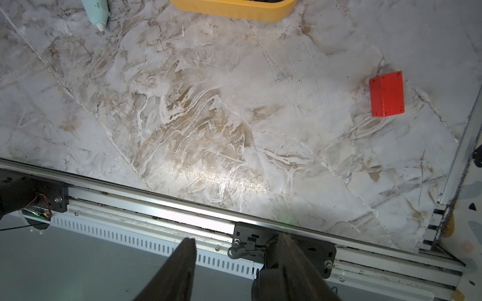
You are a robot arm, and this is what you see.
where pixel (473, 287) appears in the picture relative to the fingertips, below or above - below
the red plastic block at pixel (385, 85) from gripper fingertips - 30 cm
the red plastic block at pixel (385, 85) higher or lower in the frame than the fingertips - higher
